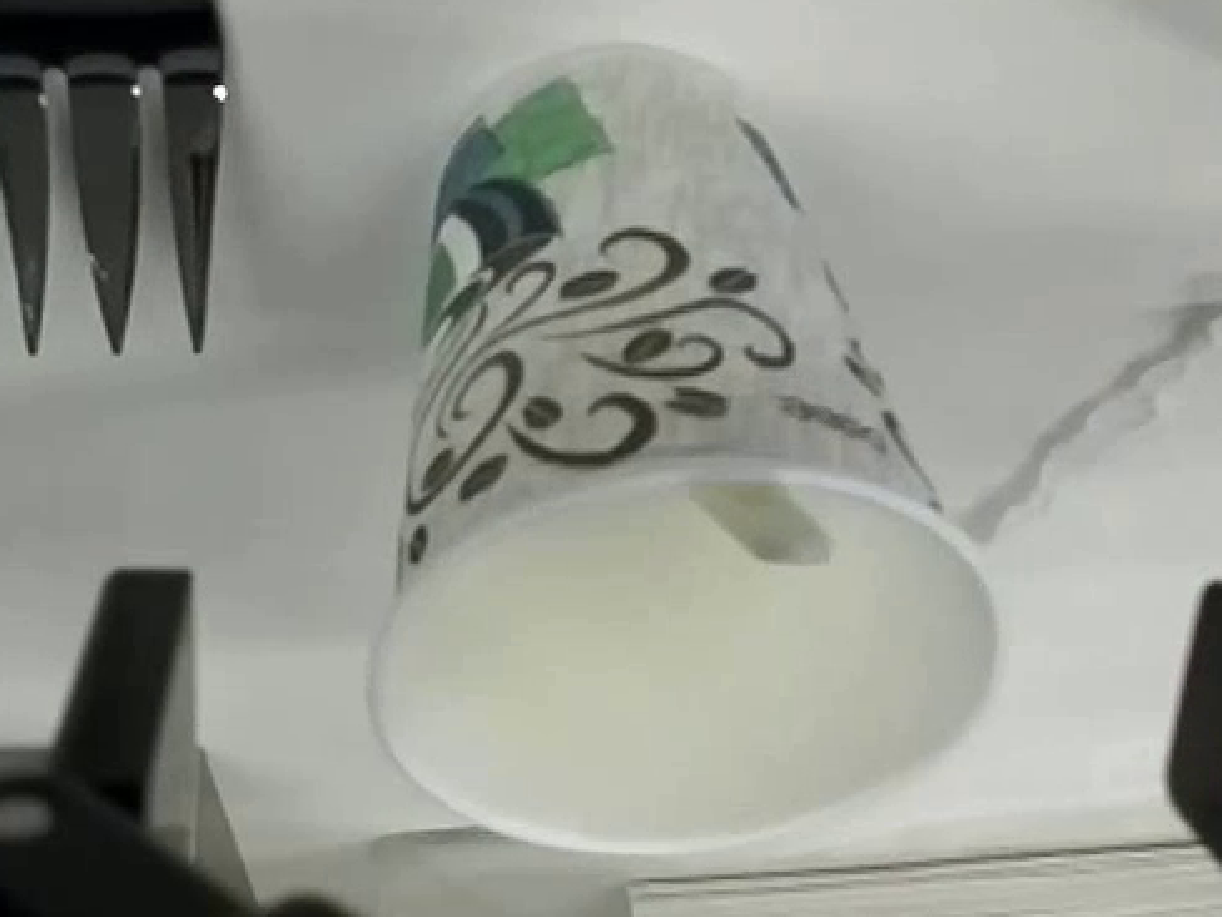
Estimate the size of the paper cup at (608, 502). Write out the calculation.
Actual span: about 12.1 cm
Edges: (445, 169), (770, 833)
Span in the image = sqrt((770 - 445)^2 + (833 - 169)^2) = 739 px
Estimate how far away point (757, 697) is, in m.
0.276
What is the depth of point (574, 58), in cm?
31.9
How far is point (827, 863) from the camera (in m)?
0.519
